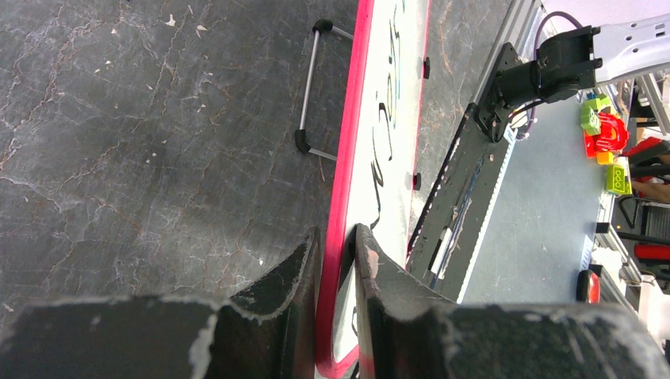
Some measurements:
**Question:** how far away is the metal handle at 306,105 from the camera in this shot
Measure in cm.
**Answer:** about 36.8 cm

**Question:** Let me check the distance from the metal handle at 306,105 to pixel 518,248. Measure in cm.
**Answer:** about 45.5 cm

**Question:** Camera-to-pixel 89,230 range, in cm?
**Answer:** about 25.2 cm

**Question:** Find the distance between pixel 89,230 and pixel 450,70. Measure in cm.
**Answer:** about 49.6 cm

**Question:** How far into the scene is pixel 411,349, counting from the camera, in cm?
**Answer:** about 3.5 cm

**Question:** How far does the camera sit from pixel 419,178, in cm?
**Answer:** about 45.4 cm

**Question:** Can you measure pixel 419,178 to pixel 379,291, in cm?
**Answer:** about 39.1 cm

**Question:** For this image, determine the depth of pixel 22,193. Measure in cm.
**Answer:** about 23.3 cm

